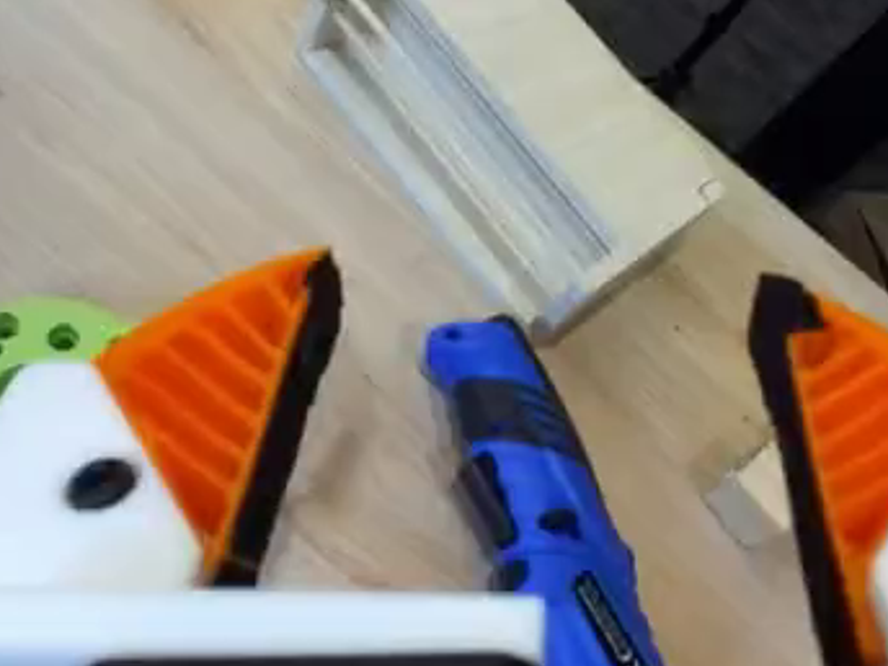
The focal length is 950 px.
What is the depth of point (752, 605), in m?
0.407
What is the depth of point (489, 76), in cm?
42.1
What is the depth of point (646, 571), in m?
0.394
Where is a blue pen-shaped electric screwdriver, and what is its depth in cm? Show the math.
Location: (561, 558)
Endpoints: (487, 544), (603, 502)
Size in the image = √((603 - 487)² + (544 - 502)²) = 123 px
True size ≈ 4.6 cm
Distance = focal length × true size / size in the image = 950 × 4.6 / 123 = 35.5 cm
